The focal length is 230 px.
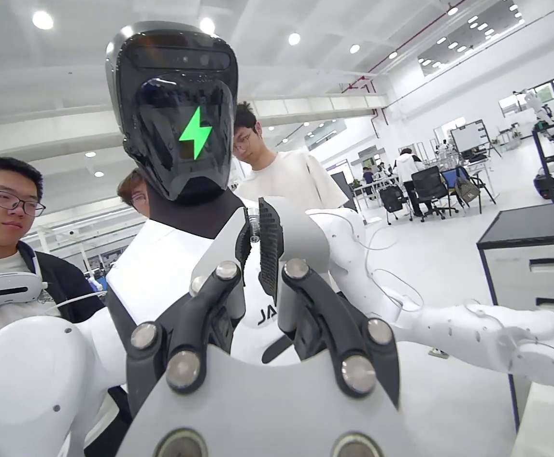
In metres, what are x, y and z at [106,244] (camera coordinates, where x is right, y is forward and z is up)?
(-4.157, 5.480, -0.397)

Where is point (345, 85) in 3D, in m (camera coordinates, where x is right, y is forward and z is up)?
(1.981, 6.607, 4.279)

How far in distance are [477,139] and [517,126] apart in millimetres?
1017

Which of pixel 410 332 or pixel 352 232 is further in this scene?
pixel 410 332

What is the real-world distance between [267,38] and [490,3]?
517.1 centimetres

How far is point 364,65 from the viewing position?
6.063 meters

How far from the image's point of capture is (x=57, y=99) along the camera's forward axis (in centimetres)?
371.8

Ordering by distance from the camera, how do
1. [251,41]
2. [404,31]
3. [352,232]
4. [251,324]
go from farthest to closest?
[404,31] → [251,41] → [352,232] → [251,324]

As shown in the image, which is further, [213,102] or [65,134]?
[65,134]

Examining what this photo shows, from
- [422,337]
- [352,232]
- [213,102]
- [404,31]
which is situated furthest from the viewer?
[404,31]

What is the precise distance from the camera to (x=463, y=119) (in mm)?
5394

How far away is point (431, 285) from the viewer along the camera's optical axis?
221.8 centimetres

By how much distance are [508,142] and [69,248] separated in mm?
10039

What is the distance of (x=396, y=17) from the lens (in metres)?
4.548

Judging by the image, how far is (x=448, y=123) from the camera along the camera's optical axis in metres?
5.700

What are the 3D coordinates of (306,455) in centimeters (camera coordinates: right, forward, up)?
(0.6, 4.7, -4.6)

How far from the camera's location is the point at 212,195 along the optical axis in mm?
345

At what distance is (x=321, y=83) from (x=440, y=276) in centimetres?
594.7

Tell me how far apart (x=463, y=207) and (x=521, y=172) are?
1180 mm

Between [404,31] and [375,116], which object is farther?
[375,116]

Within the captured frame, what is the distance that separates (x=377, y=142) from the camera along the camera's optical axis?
6664 millimetres

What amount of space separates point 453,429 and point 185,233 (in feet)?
4.734

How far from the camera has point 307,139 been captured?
6989mm
